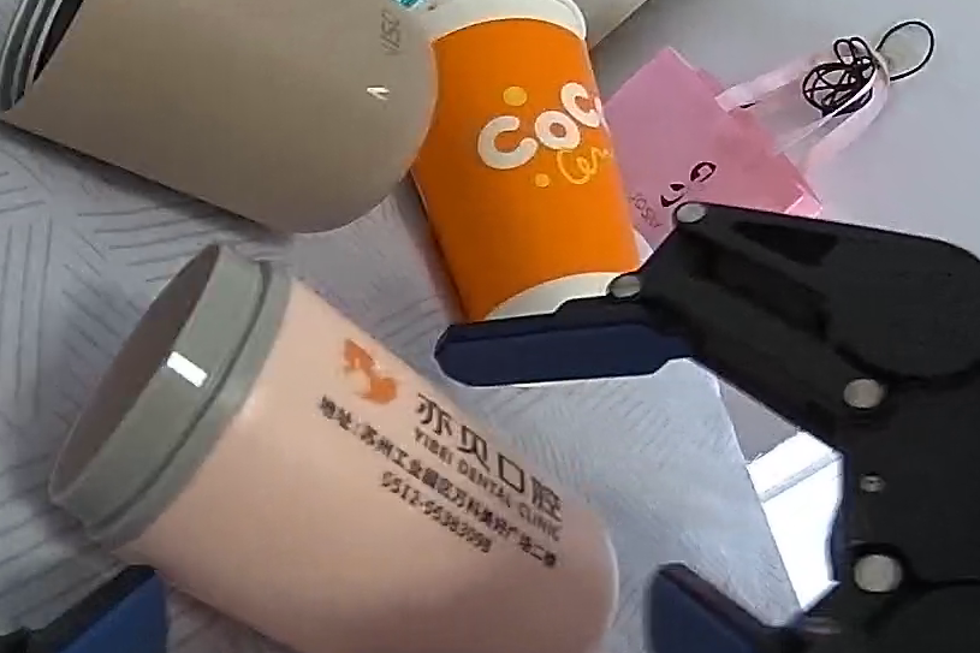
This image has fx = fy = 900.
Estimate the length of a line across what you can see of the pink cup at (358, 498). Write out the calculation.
Real size ≈ 5.3 cm
Endpoints: (256, 630), (441, 393)
Size in the image = √((441 - 256)² + (630 - 393)²) = 301 px
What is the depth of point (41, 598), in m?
0.15
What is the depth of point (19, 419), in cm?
17.1
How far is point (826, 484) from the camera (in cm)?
95.3
